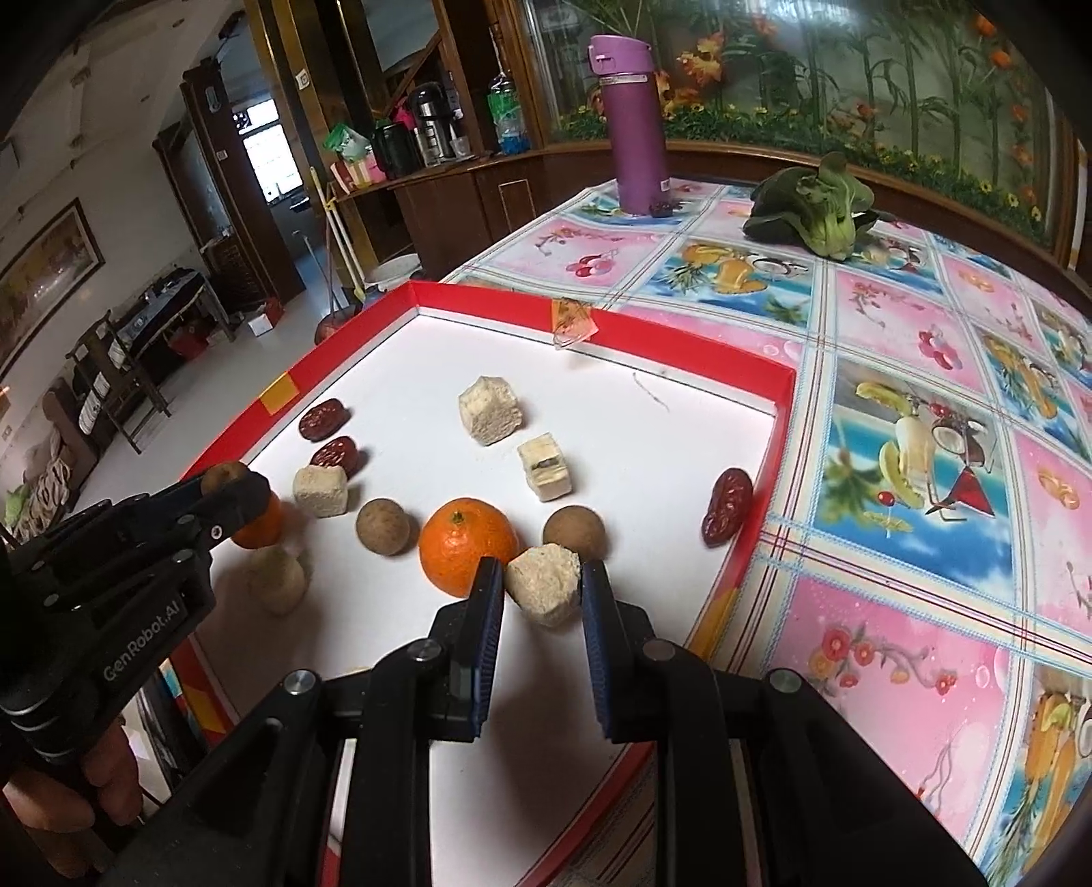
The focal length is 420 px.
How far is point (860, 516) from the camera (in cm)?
13.4
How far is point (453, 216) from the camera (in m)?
1.28
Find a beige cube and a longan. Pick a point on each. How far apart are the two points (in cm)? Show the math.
Beige cube: at (544, 595), depth ≈ 11.0 cm
Longan: at (575, 533), depth ≈ 13.1 cm
Difference across the image ≈ 1.7 cm
Depth difference = 13.1 - 11.0 = 2.1 cm
Straight-line distance = √(difference across the image² + depth difference²) = √(1.7² + 2.1²) = 2.7 cm
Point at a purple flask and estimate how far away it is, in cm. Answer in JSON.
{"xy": [632, 130], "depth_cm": 32.5}
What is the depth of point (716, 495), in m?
0.14
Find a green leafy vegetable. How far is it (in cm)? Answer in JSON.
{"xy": [816, 205], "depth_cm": 24.3}
